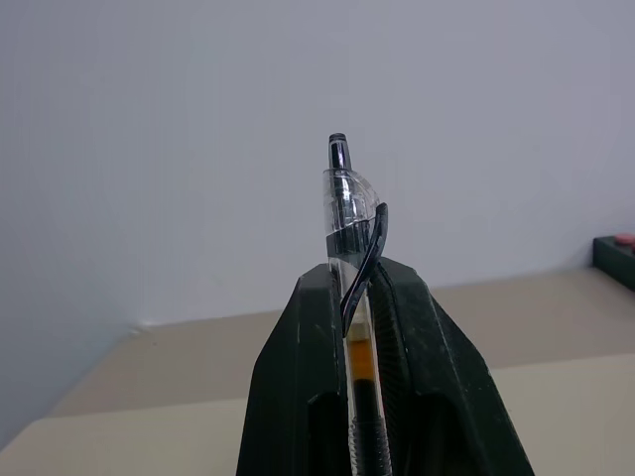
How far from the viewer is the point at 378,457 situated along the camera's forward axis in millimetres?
79

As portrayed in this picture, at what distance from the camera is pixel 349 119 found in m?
0.47

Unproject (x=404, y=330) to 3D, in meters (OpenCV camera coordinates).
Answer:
(0.014, 0.015, 0.066)

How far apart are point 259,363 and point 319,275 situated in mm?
27

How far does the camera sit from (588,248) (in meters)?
0.52

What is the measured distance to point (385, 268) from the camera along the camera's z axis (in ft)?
0.28

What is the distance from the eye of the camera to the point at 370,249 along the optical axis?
0.296 ft

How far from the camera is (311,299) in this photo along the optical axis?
7.6 centimetres

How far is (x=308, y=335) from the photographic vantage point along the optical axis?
2.63 inches

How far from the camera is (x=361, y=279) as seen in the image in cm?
8.5

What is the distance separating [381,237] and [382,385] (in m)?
0.04

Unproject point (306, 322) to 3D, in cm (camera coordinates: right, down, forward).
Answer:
(-0.2, 1.4, 7.0)

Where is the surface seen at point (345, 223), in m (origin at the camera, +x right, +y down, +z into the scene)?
(0.007, -0.004, 0.097)

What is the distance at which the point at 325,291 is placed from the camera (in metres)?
0.08
